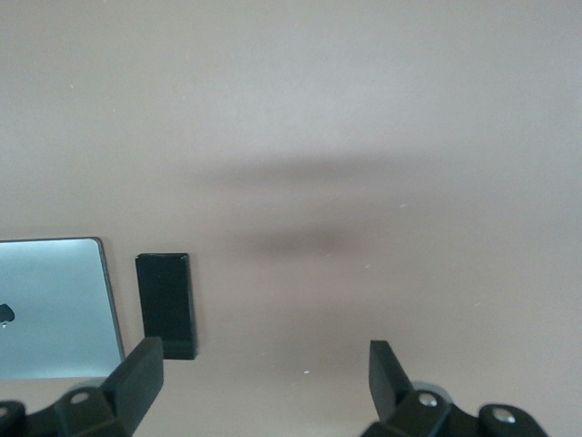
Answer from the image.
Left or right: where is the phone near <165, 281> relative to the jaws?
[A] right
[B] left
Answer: B
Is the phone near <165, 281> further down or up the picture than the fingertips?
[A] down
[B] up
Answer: B
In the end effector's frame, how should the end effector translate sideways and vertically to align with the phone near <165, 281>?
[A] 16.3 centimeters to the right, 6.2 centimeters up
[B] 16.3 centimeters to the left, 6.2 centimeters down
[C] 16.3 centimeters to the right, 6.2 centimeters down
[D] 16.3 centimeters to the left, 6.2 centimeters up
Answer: B
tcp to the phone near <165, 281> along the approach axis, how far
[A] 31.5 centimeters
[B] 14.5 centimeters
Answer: A
